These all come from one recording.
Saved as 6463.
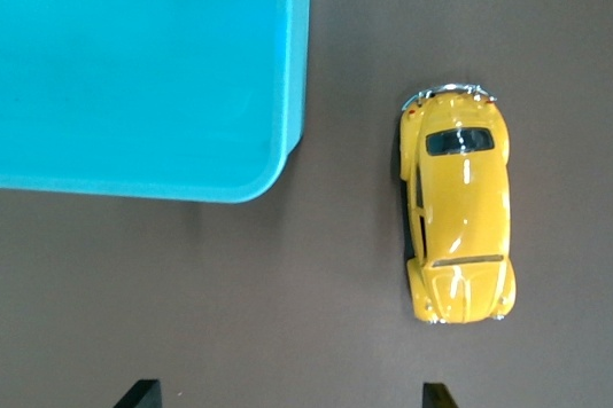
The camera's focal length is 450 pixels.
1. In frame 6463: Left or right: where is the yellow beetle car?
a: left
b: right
b
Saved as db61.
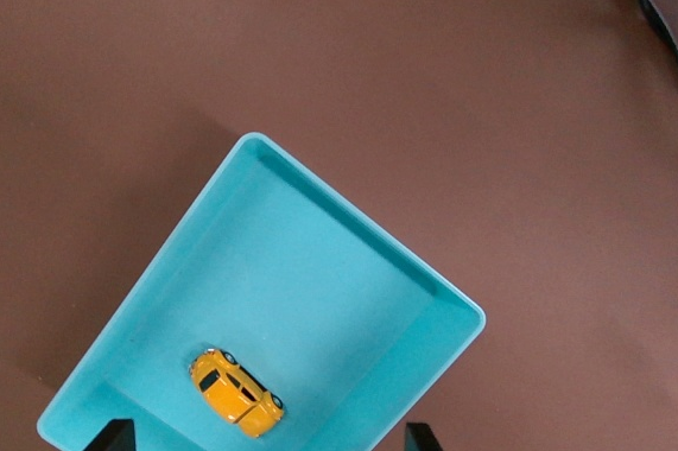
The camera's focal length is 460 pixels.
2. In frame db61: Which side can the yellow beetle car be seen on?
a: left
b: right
a
